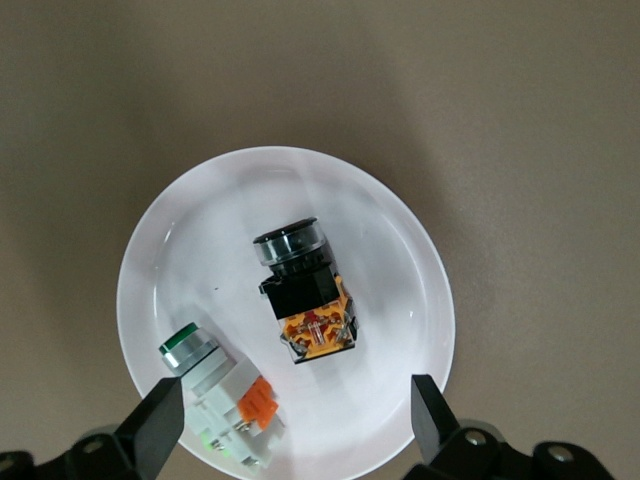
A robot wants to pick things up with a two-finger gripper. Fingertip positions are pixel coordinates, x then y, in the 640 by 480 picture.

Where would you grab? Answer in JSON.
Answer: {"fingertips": [[257, 303], [361, 271]]}

